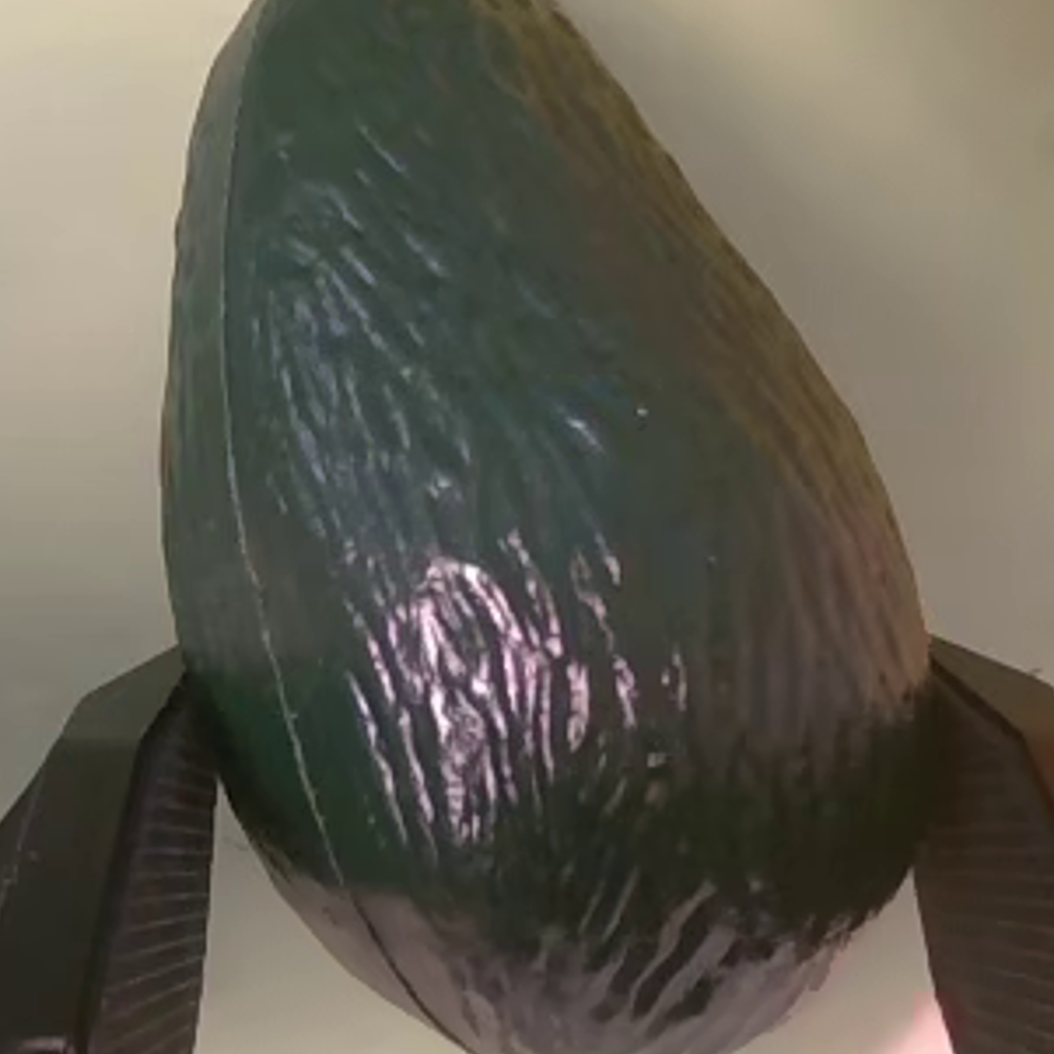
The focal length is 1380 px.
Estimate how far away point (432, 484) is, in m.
0.101
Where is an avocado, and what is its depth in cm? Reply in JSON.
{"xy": [548, 614], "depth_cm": 10.0}
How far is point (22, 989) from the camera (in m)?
0.089
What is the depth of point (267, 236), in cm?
10.7
